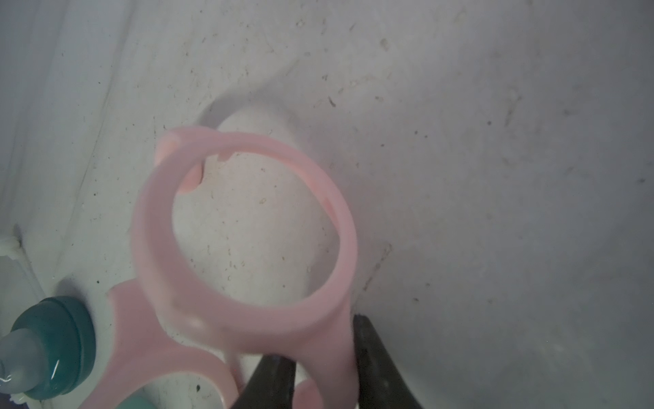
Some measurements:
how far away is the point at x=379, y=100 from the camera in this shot Around 3.7 inches
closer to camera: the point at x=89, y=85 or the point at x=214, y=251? The point at x=214, y=251
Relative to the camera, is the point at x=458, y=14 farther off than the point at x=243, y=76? Nope
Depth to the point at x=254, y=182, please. Around 4.6 inches
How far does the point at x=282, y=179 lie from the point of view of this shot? Around 4.3 inches
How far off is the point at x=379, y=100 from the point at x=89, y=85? Around 8.7 inches
